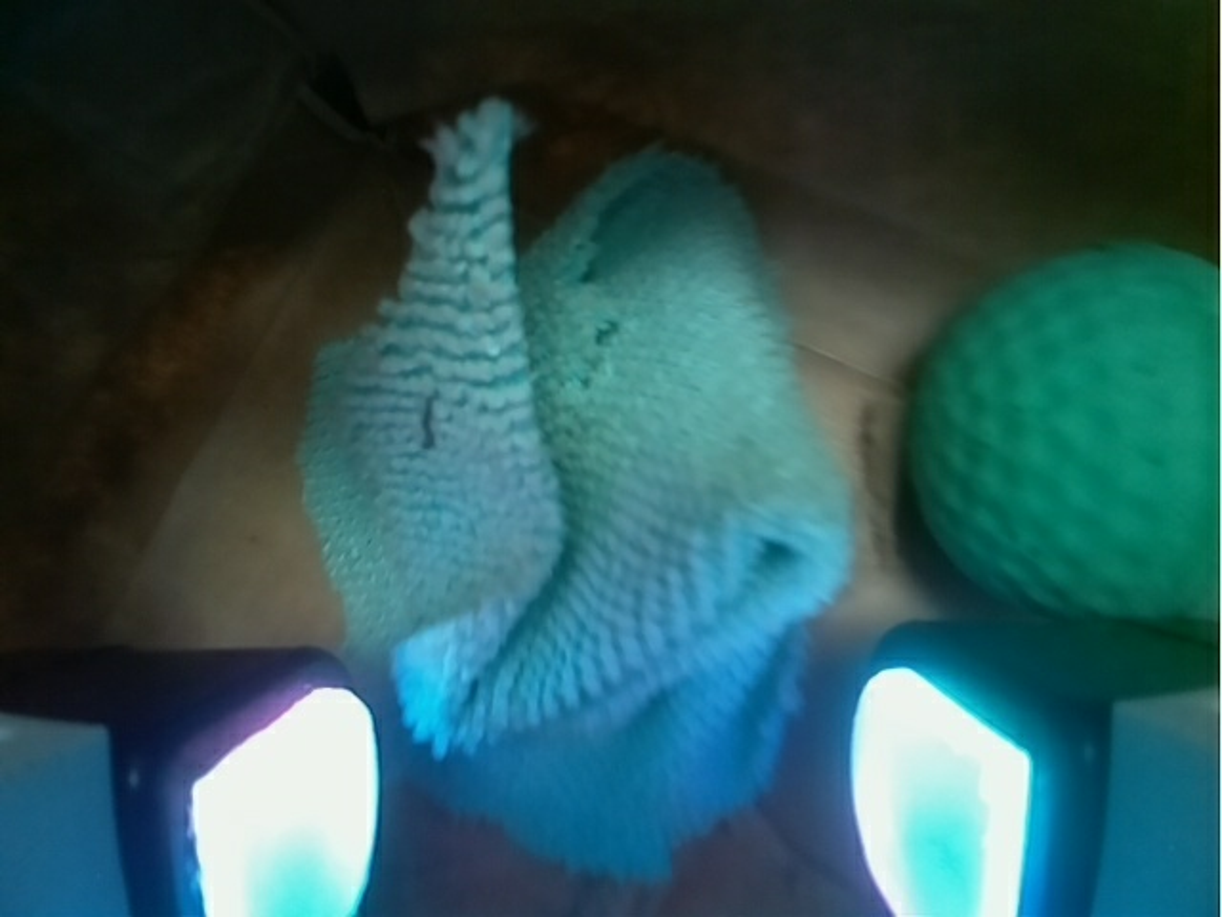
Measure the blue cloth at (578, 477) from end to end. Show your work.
Real span ≈ 9.0 cm
Edges: (452, 799), (702, 162)
Apparent span = √((702 - 452)² + (799 - 162)²) = 684 px
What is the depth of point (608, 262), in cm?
7.0
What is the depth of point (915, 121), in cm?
7.7
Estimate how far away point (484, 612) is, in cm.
6.3
